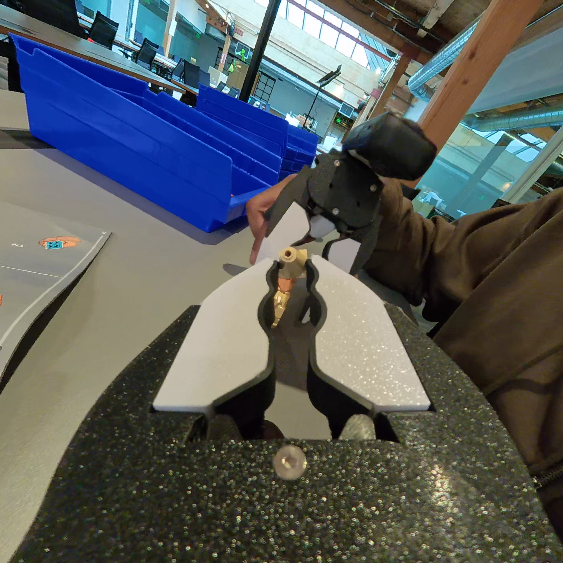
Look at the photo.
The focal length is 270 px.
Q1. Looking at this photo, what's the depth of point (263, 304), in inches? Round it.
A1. 4 inches.

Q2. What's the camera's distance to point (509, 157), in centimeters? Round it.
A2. 395 centimeters.

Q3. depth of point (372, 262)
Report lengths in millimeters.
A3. 420 millimeters.

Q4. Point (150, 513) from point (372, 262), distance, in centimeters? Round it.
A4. 42 centimeters.

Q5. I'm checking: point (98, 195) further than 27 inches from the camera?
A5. No.

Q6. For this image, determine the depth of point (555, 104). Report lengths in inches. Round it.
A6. 124 inches.

